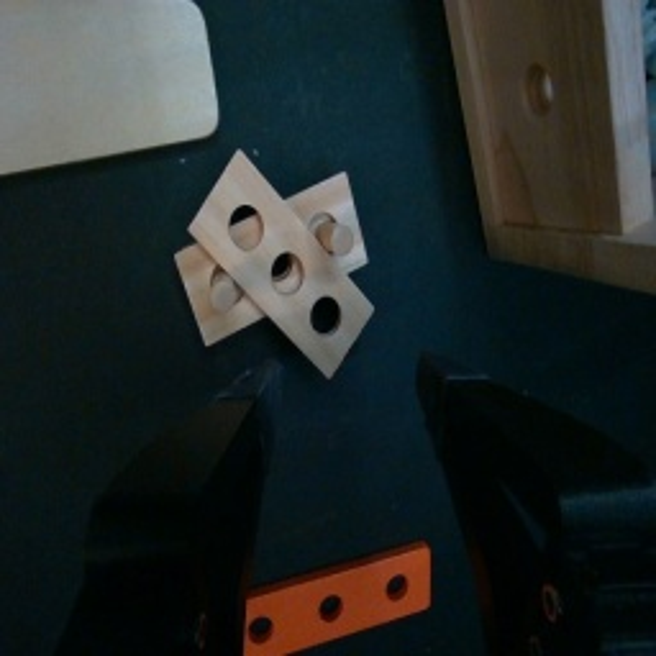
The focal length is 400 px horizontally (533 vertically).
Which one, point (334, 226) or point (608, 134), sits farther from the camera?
point (334, 226)

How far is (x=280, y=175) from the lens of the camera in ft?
0.532

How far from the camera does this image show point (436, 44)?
16.8 centimetres

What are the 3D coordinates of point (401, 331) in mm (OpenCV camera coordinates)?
(33, 2, 185)

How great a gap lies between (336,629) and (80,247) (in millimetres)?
175

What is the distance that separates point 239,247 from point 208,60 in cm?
5.2

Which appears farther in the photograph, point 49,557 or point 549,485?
point 49,557

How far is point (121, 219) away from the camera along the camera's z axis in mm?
151

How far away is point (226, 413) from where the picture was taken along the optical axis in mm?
103

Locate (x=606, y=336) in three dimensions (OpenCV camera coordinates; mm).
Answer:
(147, 4, 213)

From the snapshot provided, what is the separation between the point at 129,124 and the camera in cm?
14.2

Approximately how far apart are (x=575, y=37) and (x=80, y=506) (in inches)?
8.54

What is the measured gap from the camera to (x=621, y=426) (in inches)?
8.83

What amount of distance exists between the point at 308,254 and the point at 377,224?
0.040 meters

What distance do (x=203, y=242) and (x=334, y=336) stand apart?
0.055 metres

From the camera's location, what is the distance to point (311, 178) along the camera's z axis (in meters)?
0.165

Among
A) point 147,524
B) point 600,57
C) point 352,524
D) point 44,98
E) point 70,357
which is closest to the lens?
point 147,524

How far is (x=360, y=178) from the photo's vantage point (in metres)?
0.170

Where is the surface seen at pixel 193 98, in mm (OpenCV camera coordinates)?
(-50, -62, 145)

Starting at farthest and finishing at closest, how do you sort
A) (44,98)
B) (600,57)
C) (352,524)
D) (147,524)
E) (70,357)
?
(352,524)
(70,357)
(44,98)
(600,57)
(147,524)

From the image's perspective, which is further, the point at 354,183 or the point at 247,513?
the point at 354,183

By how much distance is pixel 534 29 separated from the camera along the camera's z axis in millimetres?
129

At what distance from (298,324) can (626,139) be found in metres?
0.112
